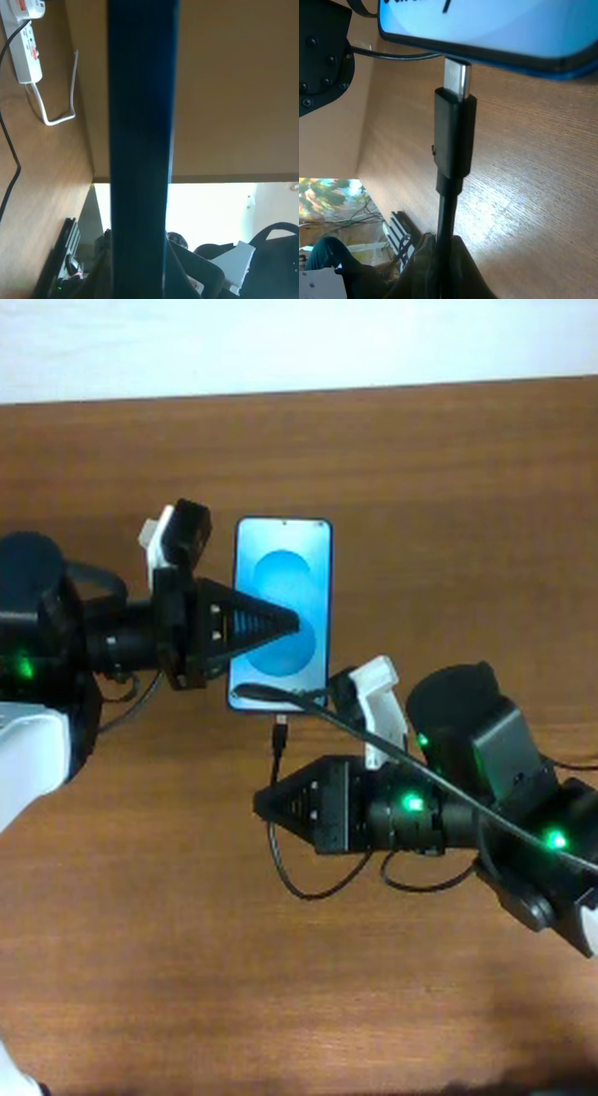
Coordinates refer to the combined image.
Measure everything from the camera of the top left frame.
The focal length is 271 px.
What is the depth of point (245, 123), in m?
0.855
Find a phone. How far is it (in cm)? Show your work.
Location: (141, 124)
Edge pixels: (110, 149), (170, 149)
Apparent size = 170 − 110 = 60 px
Actual size ≈ 1.3 cm
Distance from the camera = focal length × actual size ÷ apparent size = 271 × 1.3 ÷ 60 = 5.9 cm
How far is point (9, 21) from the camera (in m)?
0.424
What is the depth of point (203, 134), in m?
0.882
